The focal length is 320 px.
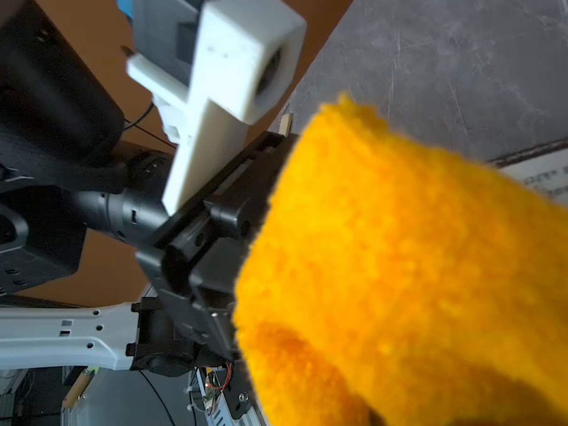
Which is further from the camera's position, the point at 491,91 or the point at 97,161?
the point at 491,91

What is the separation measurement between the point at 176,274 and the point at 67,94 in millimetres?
93

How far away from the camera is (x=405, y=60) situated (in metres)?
0.46

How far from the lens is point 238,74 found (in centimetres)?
10.5

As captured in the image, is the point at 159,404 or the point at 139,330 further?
the point at 159,404

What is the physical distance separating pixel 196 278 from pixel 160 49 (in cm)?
7.7

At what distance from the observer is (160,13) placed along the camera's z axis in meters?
0.11

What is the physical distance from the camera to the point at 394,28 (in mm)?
499

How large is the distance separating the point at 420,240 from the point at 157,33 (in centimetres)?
10.6

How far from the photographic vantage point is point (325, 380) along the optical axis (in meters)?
0.06

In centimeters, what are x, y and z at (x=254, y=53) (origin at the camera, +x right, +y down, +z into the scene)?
(-0.8, -4.4, 9.9)

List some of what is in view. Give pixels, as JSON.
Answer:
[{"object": "cloth", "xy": [453, 295]}]

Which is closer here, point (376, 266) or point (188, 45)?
point (376, 266)

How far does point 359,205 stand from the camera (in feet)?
0.17

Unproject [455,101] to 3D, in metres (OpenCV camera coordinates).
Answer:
(0.216, -0.131, 0.375)

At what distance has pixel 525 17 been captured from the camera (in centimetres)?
34.6

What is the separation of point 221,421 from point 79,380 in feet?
1.73

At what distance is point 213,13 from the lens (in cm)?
9.9
